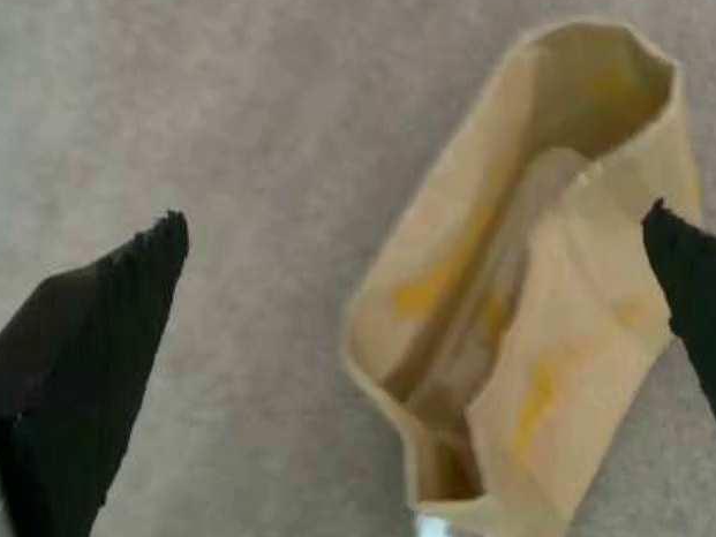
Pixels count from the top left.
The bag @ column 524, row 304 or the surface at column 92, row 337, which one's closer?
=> the surface at column 92, row 337
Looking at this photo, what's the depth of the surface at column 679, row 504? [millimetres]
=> approx. 244mm
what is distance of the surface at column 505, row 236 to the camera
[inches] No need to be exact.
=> approx. 10in
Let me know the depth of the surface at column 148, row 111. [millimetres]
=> approx. 378mm
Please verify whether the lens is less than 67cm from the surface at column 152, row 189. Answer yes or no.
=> yes
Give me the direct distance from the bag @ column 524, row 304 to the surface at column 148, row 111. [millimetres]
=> approx. 270mm
